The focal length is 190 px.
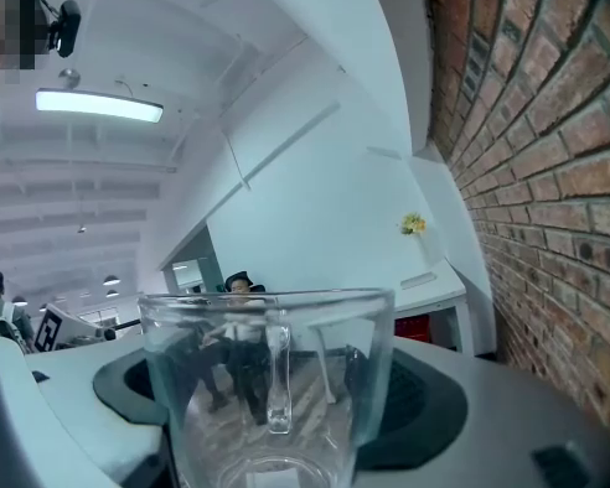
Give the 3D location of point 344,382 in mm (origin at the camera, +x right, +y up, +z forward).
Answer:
(22, -70, 86)

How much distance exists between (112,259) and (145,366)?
614.3 centimetres

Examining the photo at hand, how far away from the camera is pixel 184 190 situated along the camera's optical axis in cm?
255.2

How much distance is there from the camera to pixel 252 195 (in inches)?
74.47

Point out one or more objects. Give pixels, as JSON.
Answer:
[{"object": "cup", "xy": [270, 408]}]

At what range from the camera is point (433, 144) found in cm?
92.8

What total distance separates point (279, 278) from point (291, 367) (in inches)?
70.55

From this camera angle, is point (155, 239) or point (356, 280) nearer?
point (356, 280)

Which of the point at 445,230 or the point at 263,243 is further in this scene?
the point at 263,243

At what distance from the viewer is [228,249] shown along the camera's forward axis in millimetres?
2192

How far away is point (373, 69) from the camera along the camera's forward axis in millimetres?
556

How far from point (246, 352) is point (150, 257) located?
17.757 ft

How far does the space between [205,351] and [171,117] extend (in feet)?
9.732

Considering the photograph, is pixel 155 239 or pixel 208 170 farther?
pixel 155 239

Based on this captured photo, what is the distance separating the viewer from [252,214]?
1.924 m

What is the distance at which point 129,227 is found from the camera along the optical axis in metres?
3.281

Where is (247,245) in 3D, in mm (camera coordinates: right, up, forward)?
(-638, -25, 2012)

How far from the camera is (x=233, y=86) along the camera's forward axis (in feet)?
5.568
